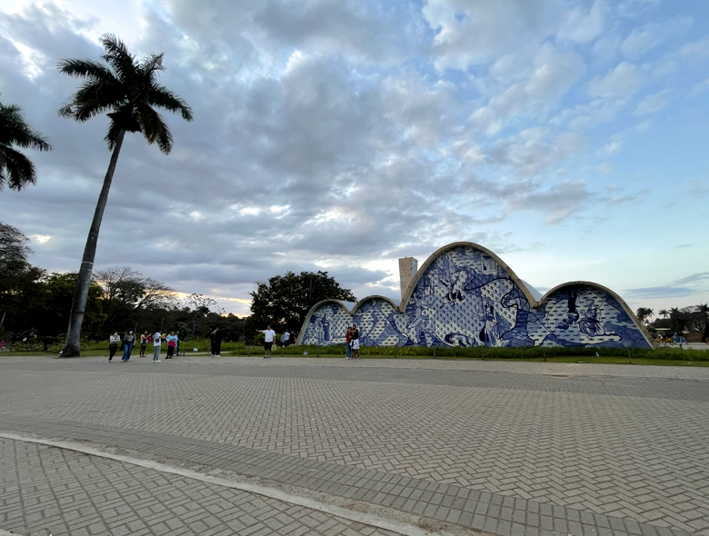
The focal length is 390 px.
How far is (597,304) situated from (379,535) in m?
20.8

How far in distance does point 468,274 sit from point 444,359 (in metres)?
6.54

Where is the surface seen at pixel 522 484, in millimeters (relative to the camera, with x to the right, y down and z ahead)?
(1600, 2068, 3740)

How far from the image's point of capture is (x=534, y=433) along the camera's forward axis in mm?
5402

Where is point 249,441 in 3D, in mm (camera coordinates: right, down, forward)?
(-1392, 2308, 5199)

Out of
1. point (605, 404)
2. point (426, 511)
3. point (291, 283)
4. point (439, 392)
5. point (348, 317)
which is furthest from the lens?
point (291, 283)

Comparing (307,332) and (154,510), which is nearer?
(154,510)

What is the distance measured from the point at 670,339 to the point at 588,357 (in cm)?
3371

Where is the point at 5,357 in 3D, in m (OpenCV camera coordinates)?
(-20.18, 5.18, 22.70)

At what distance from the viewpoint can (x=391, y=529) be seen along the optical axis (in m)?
2.90

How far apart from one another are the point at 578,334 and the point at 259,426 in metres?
19.0

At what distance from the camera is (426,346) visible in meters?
23.1

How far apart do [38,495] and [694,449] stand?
7098 mm

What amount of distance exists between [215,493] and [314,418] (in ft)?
9.85

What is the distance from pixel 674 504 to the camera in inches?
131

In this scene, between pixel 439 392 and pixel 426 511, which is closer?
pixel 426 511

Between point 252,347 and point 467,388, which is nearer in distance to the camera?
point 467,388

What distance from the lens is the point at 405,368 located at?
1427cm

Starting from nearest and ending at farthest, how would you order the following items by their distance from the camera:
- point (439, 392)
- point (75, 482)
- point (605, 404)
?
point (75, 482) → point (605, 404) → point (439, 392)

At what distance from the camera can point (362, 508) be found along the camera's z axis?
3264 millimetres

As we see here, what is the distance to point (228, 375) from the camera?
1262 centimetres

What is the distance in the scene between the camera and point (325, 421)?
6219 millimetres

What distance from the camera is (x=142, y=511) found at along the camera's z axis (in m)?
3.27
